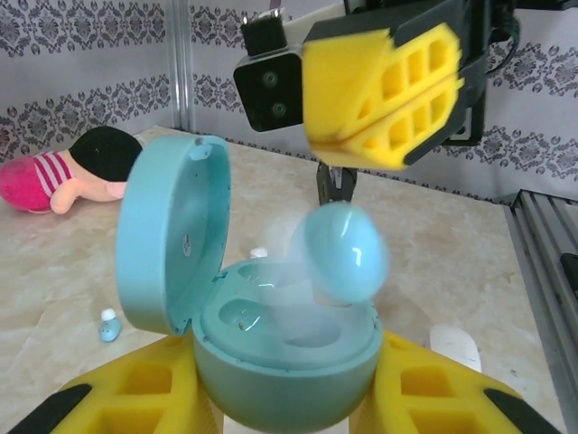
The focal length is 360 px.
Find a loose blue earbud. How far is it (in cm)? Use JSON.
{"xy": [107, 327], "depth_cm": 30.5}
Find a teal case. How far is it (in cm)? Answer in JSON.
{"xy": [289, 361], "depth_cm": 5.9}
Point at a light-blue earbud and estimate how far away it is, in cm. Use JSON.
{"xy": [343, 250], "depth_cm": 7.9}
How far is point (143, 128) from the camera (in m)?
0.754
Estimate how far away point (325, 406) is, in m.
0.062
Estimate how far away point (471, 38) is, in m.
0.143
